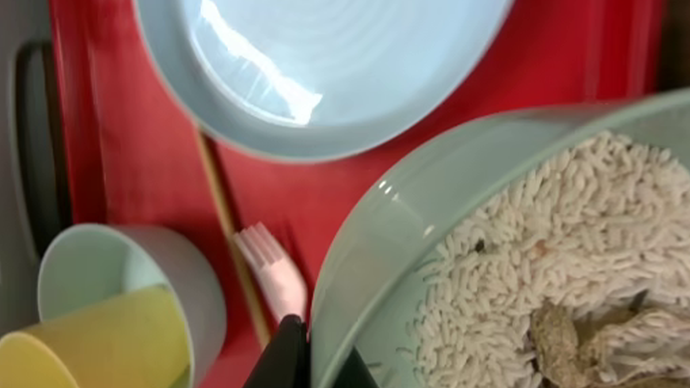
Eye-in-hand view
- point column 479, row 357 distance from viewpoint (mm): 123
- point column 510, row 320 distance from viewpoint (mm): 121
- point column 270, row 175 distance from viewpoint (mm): 229
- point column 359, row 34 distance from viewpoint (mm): 195
